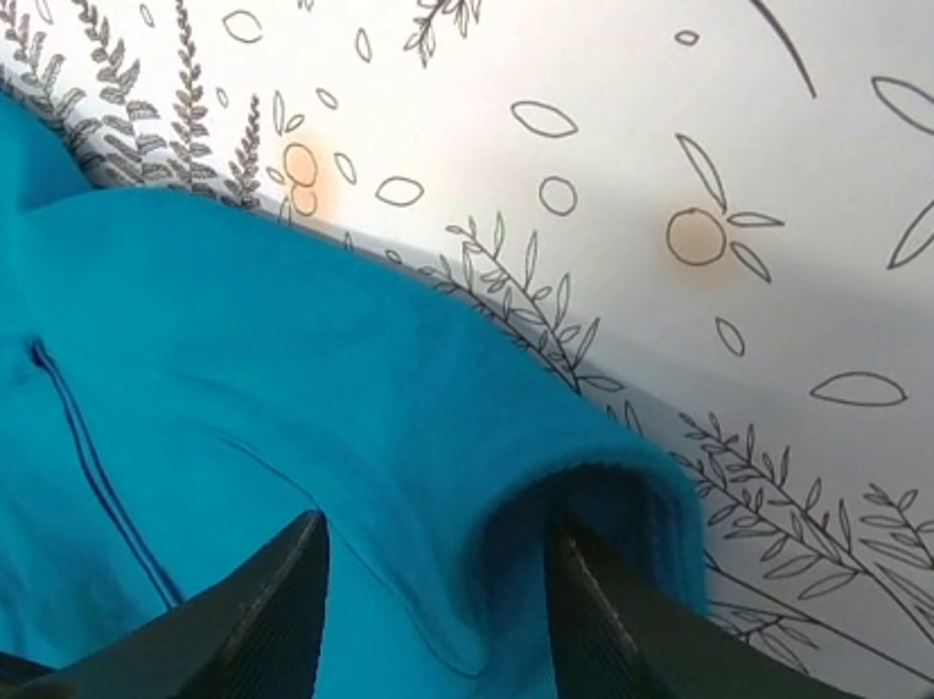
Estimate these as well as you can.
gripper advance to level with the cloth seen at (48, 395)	7.8 cm.
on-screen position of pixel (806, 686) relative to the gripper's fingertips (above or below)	Below.
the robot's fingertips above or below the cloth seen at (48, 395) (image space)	Below.
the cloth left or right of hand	Left.
